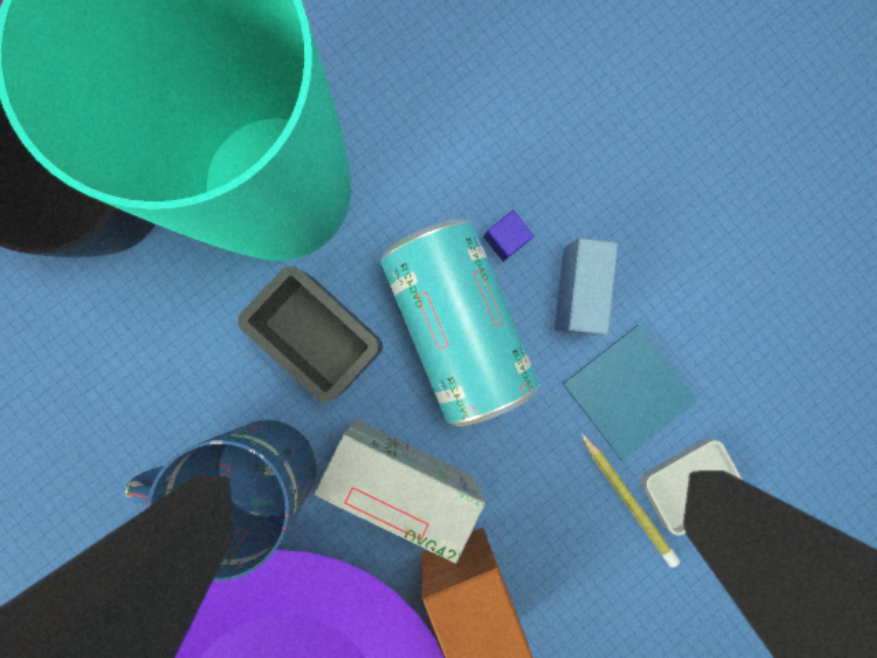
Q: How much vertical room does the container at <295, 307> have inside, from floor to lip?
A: 40 mm
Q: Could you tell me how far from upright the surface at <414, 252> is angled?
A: 69 deg
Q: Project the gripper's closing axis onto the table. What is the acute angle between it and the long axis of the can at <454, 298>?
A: 68 deg
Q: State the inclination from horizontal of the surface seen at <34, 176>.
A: 76 deg
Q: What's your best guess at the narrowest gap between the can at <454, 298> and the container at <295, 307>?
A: 21 mm
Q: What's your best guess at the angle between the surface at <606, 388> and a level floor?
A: 0 deg
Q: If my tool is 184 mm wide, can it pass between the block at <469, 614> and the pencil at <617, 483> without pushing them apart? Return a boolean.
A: false
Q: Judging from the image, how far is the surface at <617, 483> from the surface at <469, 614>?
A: 140 mm
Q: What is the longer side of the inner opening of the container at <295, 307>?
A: 67 mm
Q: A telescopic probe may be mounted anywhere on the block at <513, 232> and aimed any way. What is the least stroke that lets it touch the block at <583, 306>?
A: 27 mm
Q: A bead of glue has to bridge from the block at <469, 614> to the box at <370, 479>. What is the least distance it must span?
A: 9 mm
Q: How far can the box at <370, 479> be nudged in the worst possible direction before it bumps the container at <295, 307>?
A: 21 mm
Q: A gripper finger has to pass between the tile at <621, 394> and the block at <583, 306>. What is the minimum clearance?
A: 16 mm
